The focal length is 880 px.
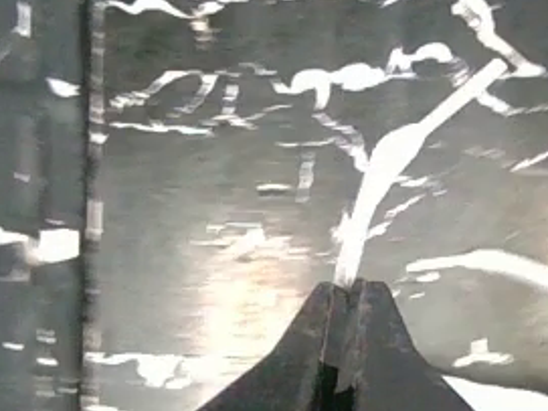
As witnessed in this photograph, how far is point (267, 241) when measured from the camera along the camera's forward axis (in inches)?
11.71

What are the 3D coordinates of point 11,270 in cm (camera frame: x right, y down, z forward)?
(-8.9, 2.2, 31.6)

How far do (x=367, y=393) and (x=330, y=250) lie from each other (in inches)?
7.92

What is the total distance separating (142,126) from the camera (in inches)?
12.14

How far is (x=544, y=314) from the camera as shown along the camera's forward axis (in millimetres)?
278

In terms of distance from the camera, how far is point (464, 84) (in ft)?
0.94

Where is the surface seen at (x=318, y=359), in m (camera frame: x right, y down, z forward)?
(0.006, 0.018, 0.105)

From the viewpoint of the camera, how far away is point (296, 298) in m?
0.29

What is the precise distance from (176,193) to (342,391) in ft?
0.70

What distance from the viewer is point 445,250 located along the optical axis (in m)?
0.28

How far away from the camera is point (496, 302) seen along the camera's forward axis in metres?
0.28

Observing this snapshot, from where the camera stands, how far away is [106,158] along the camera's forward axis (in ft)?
1.02

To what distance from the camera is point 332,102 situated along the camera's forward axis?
11.62 inches

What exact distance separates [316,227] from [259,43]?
0.07m

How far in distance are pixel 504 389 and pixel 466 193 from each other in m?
0.07

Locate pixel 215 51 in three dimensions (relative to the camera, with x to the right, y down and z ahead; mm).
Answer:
(-19, -52, 304)
